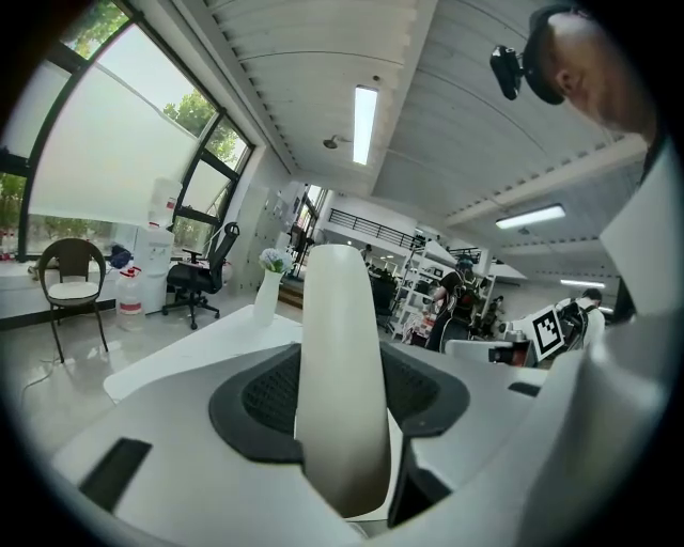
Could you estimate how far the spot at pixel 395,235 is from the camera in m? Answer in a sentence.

It's 4.83 m away.

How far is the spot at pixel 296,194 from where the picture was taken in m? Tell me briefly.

Around 4.26 m.

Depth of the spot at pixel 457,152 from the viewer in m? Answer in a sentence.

The spot at pixel 457,152 sits about 1.51 m away.

